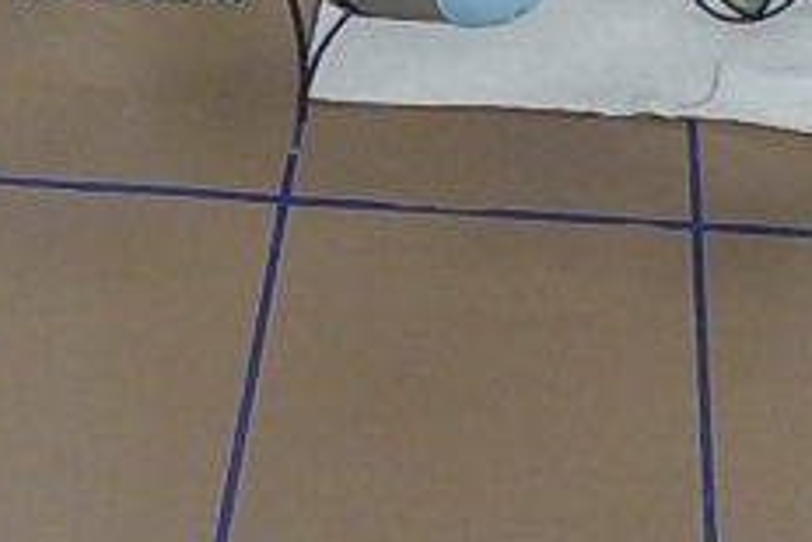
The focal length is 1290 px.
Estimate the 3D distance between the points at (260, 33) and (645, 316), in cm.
52.3
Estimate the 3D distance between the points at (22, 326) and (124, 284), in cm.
9.7
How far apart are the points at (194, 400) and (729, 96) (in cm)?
60.9
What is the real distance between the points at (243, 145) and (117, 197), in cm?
13.4
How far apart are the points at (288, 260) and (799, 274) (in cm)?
47.9
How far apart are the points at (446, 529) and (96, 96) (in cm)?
60.0
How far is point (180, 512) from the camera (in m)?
1.07
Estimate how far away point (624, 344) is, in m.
1.16
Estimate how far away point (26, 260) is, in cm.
121.6
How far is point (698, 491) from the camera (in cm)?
108.1
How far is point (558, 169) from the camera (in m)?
1.28
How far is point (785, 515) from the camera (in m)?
1.07
